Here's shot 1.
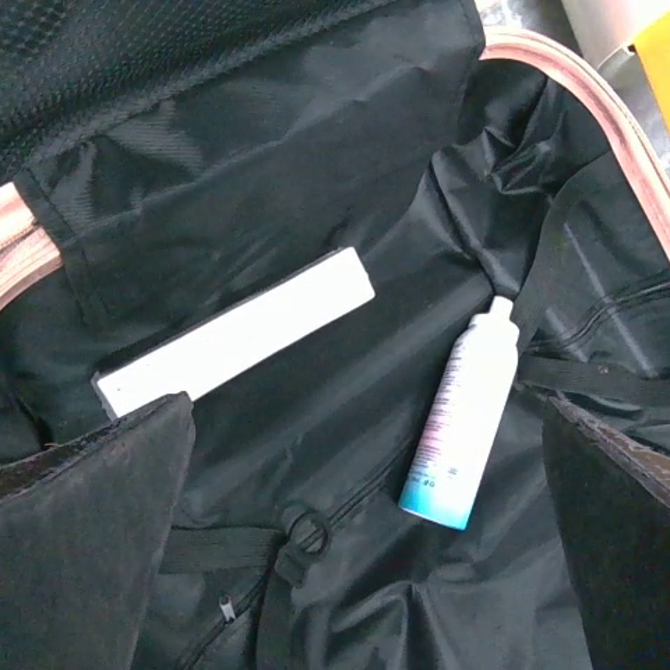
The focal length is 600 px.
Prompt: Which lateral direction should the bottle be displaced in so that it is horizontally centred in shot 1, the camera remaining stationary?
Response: left

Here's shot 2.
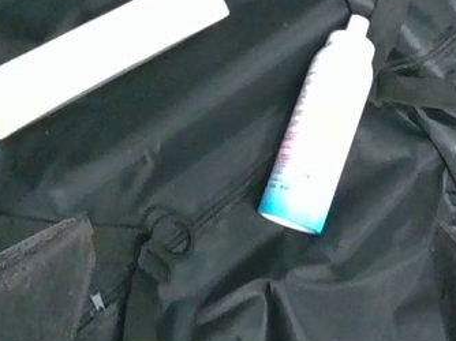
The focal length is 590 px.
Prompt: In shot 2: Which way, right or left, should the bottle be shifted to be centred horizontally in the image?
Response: left

